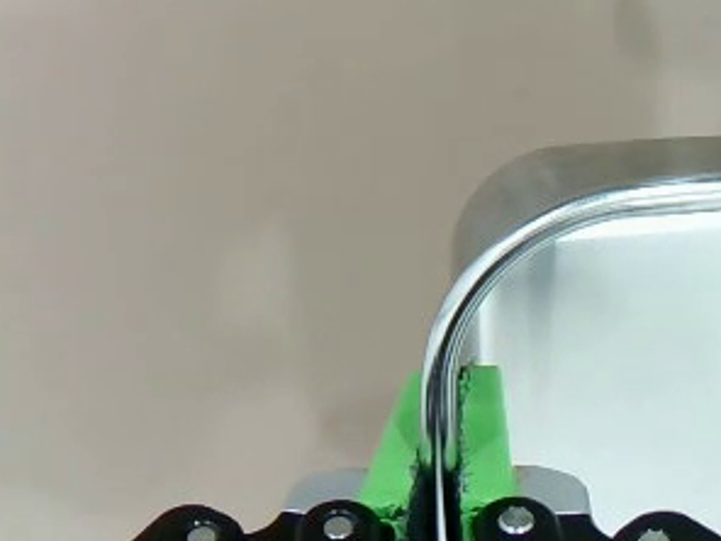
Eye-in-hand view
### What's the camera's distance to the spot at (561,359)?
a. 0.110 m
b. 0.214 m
b.

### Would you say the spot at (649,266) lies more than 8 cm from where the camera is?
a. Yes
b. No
a.

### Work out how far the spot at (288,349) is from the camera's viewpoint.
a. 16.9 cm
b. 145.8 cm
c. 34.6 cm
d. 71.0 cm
c.

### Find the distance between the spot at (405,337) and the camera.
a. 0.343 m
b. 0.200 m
a.

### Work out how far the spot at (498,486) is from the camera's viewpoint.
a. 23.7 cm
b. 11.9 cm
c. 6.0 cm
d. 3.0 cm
b.

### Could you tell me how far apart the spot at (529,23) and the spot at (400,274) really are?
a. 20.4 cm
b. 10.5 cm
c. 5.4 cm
b.

